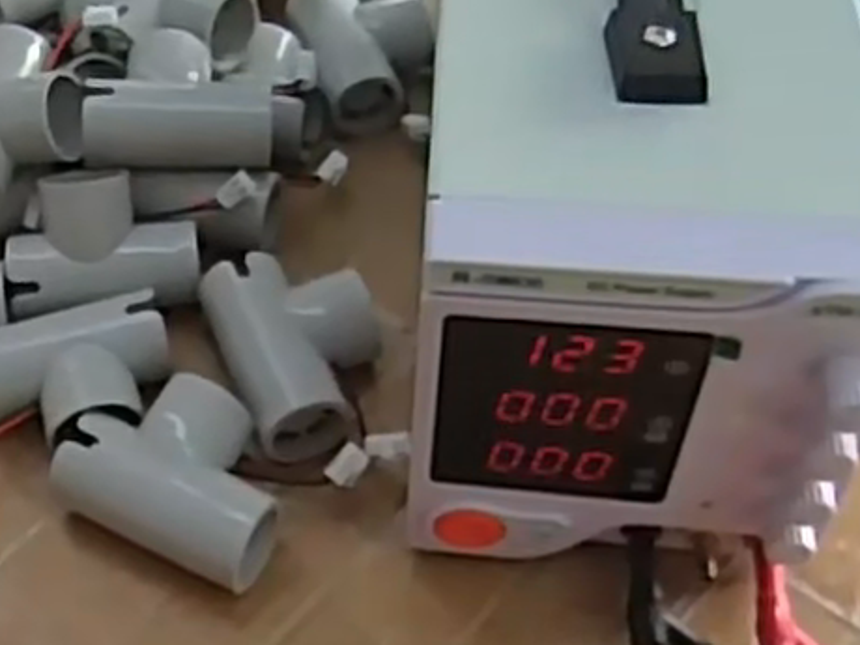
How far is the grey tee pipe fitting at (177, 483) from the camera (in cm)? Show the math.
Edge pixels: (57, 433), (275, 543)
Physical size ≈ 8.3 cm
Size in pixels = sqrt((275 - 57)^2 + (543 - 433)^2) = 244 px
Focal length ≈ 1320 px
Distance = focal length * physical size / size in pixels = 1320 * 8.3 / 244 = 44.9 cm
